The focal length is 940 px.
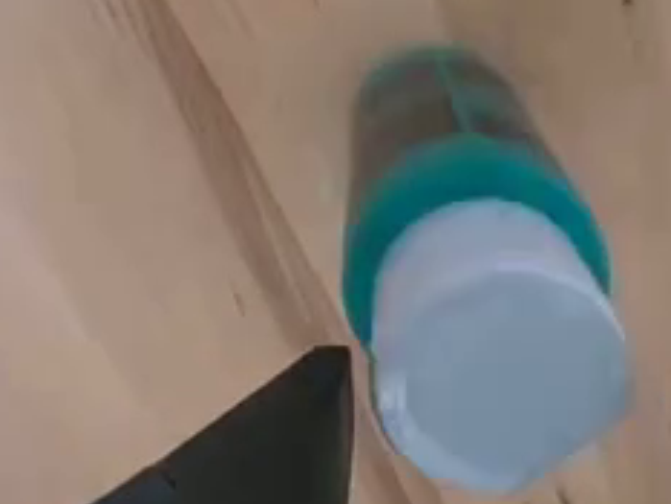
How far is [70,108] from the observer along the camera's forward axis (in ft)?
0.609

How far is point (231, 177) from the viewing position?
190mm

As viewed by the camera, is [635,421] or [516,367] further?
[635,421]

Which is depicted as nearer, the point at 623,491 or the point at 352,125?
the point at 352,125

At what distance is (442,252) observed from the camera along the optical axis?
0.323 feet

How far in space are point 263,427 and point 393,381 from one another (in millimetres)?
17

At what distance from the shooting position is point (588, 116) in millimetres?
182

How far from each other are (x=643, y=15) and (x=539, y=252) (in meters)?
0.099

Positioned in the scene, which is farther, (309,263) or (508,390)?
(309,263)

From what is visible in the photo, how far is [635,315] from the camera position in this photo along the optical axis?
19.8cm

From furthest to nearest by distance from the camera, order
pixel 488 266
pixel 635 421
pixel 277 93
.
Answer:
pixel 635 421
pixel 277 93
pixel 488 266

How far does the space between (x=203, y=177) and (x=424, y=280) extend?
102 millimetres

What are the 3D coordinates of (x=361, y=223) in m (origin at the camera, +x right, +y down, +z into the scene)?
(0.004, -0.003, 0.116)

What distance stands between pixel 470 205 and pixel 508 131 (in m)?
0.028

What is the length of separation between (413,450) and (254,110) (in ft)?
0.340

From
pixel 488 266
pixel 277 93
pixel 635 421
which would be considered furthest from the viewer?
pixel 635 421

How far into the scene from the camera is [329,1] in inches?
6.92

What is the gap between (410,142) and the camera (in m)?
0.128

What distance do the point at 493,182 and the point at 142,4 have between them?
0.306 ft

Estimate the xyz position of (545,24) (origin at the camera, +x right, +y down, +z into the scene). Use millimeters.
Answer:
(40, -43, 175)

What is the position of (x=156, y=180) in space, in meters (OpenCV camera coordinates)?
(-0.034, -0.014, 0.190)

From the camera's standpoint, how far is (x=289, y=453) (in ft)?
0.254

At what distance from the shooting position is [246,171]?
189 mm
